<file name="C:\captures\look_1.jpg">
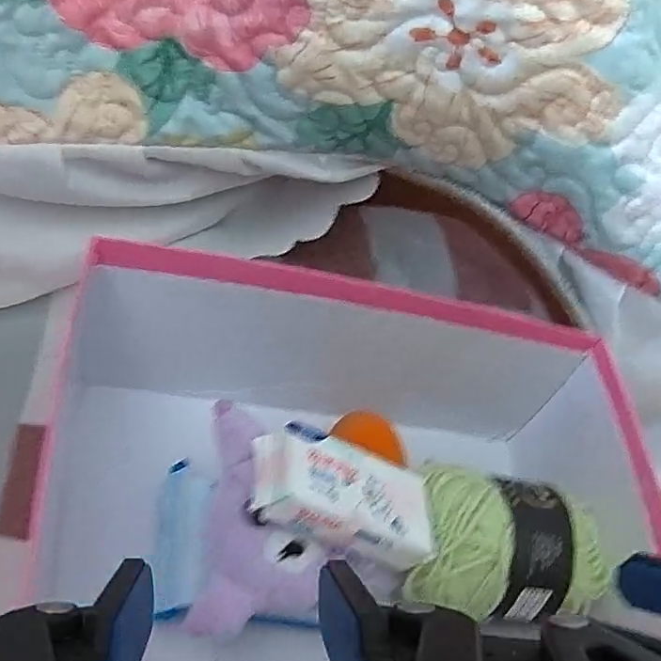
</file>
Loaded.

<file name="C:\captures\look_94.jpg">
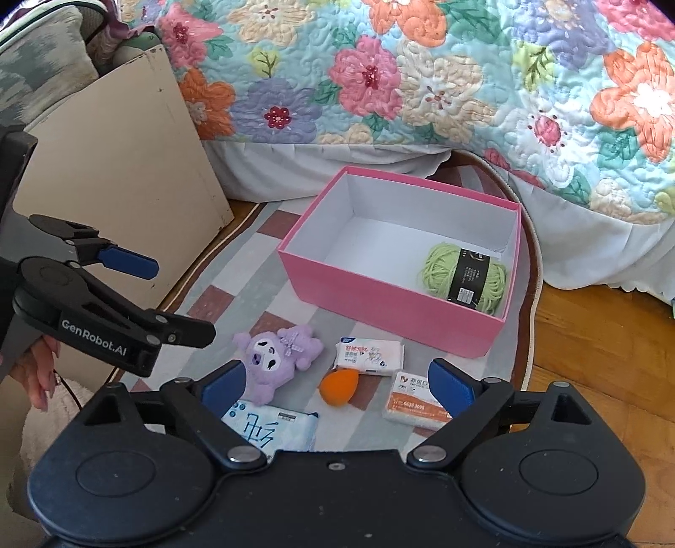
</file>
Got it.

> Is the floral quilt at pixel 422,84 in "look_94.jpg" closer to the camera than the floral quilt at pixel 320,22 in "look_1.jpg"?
no
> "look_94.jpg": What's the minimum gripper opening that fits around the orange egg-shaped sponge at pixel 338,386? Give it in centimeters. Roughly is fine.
4
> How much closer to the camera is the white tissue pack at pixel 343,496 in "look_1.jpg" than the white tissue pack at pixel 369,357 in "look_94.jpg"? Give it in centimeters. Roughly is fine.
9
